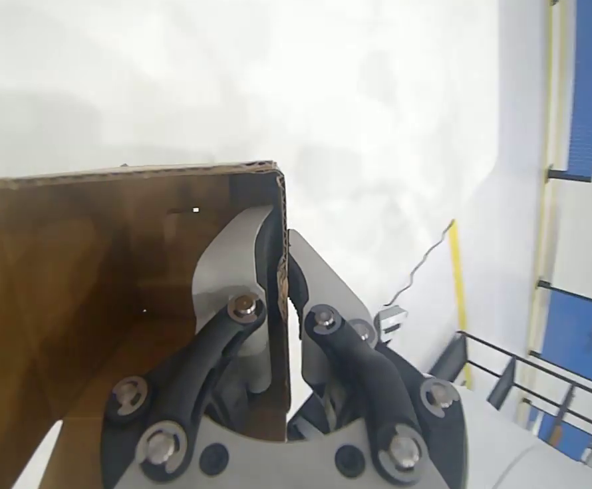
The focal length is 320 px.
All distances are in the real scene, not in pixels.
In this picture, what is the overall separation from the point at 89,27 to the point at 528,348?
16.072 feet

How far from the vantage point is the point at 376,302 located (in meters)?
0.46

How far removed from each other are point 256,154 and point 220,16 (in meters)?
0.10

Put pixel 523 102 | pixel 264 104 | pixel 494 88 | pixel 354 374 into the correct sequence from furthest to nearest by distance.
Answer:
pixel 523 102 → pixel 494 88 → pixel 264 104 → pixel 354 374

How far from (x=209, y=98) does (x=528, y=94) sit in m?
2.73

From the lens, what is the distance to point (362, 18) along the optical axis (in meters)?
0.29

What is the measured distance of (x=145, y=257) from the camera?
21.3 cm

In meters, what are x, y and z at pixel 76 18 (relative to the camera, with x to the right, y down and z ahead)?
(-0.119, -0.122, 0.157)

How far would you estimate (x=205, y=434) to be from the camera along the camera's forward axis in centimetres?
6.3

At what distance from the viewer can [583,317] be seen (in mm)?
3426

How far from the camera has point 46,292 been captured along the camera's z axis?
147 millimetres

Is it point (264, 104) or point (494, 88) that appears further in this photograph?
point (494, 88)

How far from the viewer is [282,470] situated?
0.06 meters

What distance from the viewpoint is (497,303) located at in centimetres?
276.5

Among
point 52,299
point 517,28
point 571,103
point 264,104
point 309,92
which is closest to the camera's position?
point 52,299

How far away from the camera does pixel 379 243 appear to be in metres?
0.42

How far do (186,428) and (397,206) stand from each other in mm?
403

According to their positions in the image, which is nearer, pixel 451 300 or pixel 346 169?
pixel 346 169

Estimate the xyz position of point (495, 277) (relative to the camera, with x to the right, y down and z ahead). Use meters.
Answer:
(1.601, 0.266, 2.570)

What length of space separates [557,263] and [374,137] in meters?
4.15

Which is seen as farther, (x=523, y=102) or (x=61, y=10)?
(x=523, y=102)

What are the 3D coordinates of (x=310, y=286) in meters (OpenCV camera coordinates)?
(0.004, 0.013, 0.101)

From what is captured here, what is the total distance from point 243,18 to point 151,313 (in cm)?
22.2
